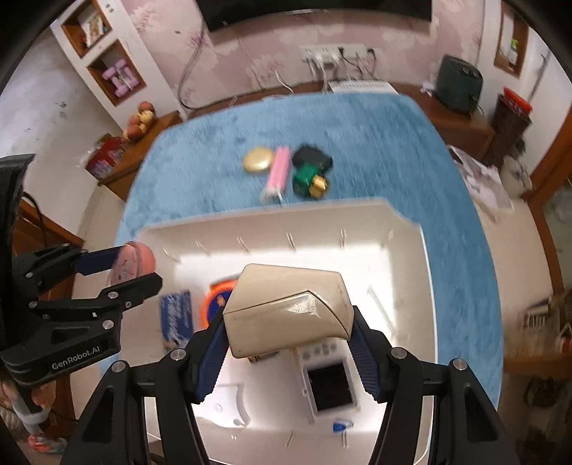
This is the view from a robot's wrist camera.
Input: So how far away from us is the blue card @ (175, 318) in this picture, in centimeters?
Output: 23.2 cm
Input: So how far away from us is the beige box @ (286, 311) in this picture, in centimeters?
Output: 10.1 cm
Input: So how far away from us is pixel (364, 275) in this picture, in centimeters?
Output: 24.4 cm
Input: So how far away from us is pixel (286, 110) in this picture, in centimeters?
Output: 39.0 cm
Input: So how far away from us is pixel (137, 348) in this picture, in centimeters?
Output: 20.1 cm
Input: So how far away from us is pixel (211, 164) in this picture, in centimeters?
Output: 36.6 cm
